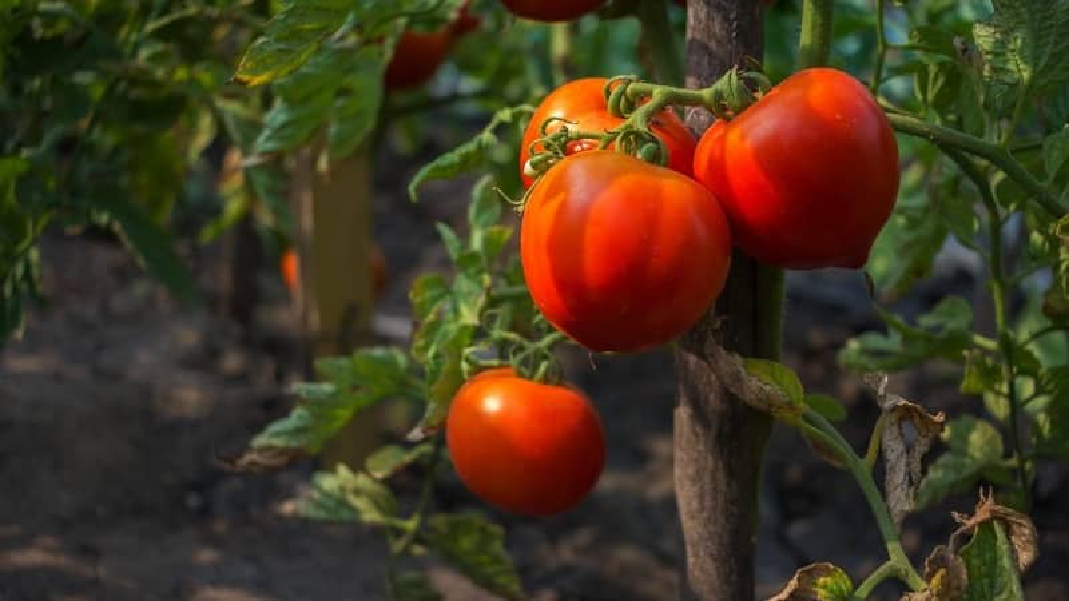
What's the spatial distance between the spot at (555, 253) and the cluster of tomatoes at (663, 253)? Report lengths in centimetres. approximately 4 centimetres
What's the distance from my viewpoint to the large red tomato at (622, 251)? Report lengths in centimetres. approximately 77 centimetres
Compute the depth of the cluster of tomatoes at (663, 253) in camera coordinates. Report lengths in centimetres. approximately 76 centimetres
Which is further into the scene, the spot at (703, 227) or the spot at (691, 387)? the spot at (691, 387)
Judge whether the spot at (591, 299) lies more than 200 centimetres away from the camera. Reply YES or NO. NO
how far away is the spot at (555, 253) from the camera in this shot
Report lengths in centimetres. approximately 77 centimetres
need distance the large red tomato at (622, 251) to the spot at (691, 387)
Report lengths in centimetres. approximately 14 centimetres
